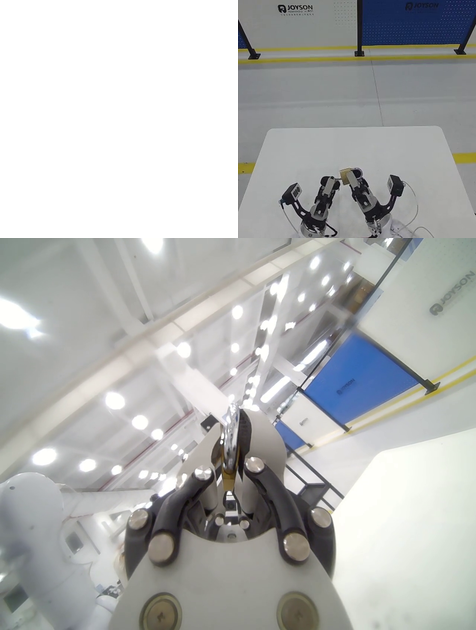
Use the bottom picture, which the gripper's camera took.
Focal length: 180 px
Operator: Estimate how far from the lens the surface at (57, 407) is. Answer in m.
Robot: Around 2.718 m.
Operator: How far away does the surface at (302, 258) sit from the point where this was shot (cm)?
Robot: Around 357.6 cm.
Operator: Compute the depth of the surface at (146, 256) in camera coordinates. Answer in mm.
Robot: Around 2483 mm.
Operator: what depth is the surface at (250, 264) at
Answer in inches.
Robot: Around 143.8 in.
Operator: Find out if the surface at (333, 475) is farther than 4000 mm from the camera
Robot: No.
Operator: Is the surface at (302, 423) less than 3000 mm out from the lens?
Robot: No.
